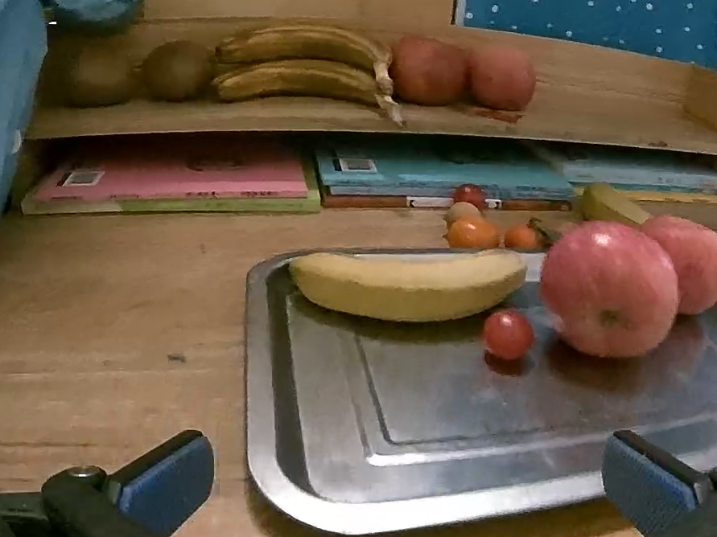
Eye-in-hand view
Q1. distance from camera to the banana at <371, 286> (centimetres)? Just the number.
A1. 29.3

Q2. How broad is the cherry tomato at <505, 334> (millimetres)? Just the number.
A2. 25

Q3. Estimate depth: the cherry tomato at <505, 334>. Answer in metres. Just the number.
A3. 0.279

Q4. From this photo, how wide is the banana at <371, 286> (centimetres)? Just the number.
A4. 3.2

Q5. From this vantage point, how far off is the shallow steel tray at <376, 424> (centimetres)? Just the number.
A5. 23.7

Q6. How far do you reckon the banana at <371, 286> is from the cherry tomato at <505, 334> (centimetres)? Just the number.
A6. 6.8

